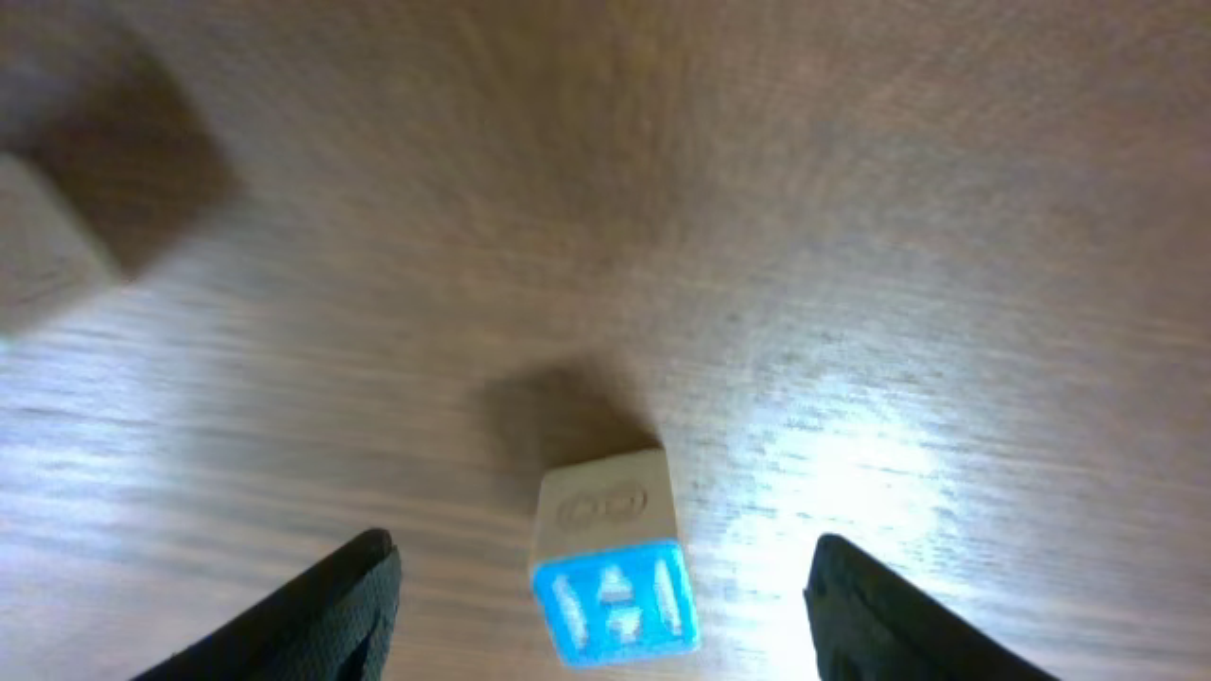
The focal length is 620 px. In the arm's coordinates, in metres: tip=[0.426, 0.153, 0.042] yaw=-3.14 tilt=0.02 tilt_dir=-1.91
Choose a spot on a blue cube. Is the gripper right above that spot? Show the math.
Blue cube: pixel (615, 596)
Where the gripper would land: (599, 405)
Error right in the picture ≈ 0.004 m
Error up in the picture ≈ -0.025 m
Picture right, in the arm's axes = (cos(yaw), sin(yaw)) = (cos(-3.14), sin(-3.14)) = (-1.000, -0.002)
Picture up, in the arm's axes = (-sin(yaw), cos(yaw)) = (0.002, -1.000)
Move = error right × picture right + error up × picture up = 0.004 × (-1.000, -0.002) + (-0.025) × (0.002, -1.000) = (-0.004, 0.025) m
Target = tip + move = (0.426, 0.153) + (-0.004, 0.025) = (0.422, 0.178) m
Length of the move = √((-0.004)² + 0.025²) = 0.025 m
Lined up (within 0.02 m)? 0.025 ≥ 0.02, so no
